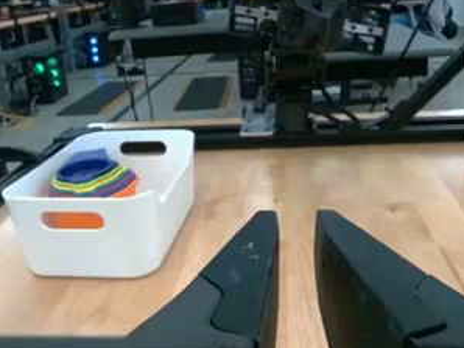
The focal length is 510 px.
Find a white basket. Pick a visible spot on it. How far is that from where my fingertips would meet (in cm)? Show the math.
Where the fingertips would meet: at (298, 242), depth ≈ 11.0 cm
White basket: at (117, 250), depth ≈ 42.8 cm
Forward = object depth − fingertip depth = 42.8 − 11.0 = 31.8 cm
Right of the fingertips ≈ -12.4 cm
Down from the fingertips ≈ 6.3 cm
Distance = √(forward² + right² + down²) = √(31.8² + (-12.4)² + 6.3²) = 34.7 cm
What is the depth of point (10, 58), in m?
4.598
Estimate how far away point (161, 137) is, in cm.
58.5
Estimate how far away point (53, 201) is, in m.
0.414
